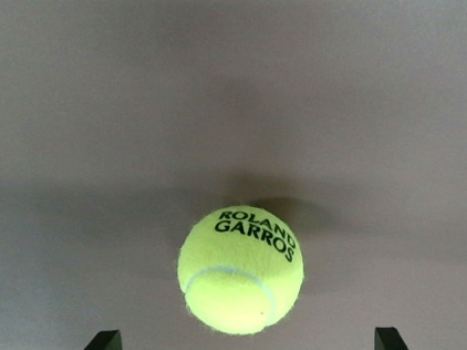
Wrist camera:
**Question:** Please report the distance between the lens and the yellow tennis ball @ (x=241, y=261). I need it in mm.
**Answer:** approx. 203 mm

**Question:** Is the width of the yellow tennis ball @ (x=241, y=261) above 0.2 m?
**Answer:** nope

